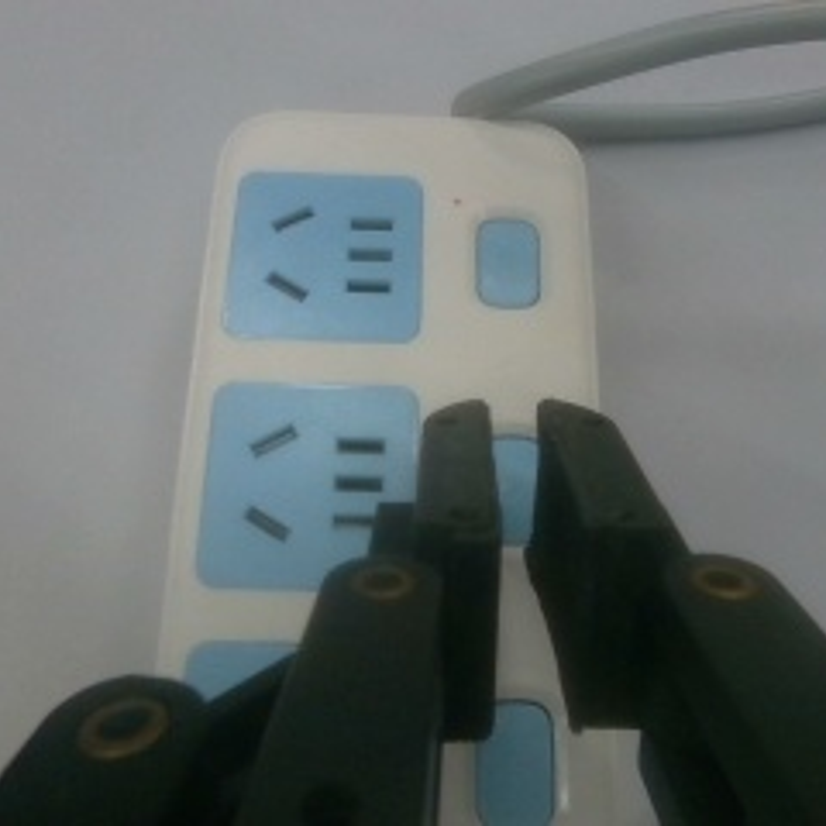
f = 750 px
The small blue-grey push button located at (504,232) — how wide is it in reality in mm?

11 mm.

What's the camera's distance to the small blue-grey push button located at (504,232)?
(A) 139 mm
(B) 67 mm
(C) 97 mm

(A)

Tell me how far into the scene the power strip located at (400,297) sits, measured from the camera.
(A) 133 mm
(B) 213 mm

(A)

